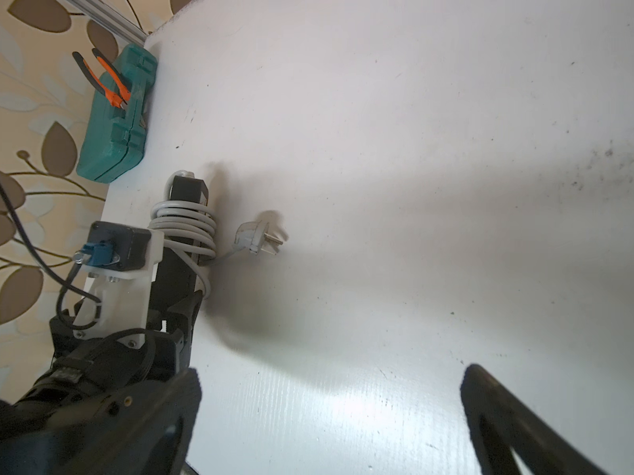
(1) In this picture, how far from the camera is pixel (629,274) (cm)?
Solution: 14.0 centimeters from the camera.
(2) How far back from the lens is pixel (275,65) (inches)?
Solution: 13.6 inches.
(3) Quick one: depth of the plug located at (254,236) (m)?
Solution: Roughly 0.277 meters.
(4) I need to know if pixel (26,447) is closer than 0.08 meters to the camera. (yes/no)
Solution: no
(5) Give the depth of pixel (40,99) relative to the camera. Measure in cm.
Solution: Roughly 61.3 centimeters.
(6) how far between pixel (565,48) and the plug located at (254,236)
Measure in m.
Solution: Somewhere around 0.280 meters.
